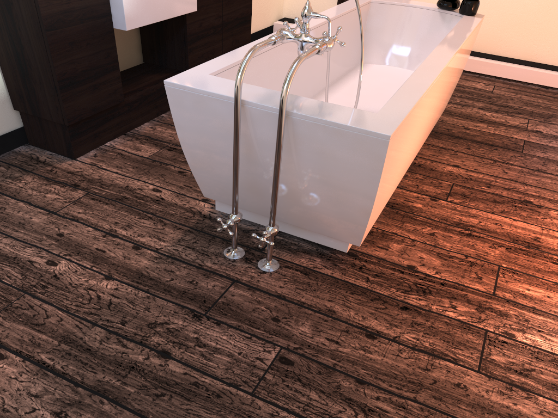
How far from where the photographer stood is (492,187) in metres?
2.57

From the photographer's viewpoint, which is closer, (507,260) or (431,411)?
(431,411)

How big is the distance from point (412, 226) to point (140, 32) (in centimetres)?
216

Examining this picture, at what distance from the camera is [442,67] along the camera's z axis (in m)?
1.99

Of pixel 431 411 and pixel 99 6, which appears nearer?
pixel 431 411

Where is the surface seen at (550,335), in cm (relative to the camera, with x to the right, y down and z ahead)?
(97, 38, 173)

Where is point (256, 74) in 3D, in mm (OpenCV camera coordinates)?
(-94, -655, 2058)

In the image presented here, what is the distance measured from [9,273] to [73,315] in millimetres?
355

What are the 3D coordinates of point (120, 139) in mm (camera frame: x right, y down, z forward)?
(-900, -503, 2736)

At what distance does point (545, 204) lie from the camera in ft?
8.08

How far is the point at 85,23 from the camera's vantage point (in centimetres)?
226

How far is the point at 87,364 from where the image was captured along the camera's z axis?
1502 millimetres

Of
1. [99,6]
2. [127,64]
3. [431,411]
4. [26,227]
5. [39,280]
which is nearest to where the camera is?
[431,411]

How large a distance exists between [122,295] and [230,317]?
0.40 m

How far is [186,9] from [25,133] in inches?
44.5

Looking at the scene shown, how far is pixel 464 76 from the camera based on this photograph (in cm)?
414

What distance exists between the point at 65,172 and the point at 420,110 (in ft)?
5.61

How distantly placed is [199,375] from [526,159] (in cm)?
237

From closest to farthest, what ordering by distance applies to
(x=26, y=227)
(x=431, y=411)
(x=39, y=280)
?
1. (x=431, y=411)
2. (x=39, y=280)
3. (x=26, y=227)

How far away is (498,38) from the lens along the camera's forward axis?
164 inches

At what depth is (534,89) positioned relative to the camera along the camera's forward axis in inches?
156

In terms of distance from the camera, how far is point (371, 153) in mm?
1477

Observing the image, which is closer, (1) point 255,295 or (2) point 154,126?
(1) point 255,295
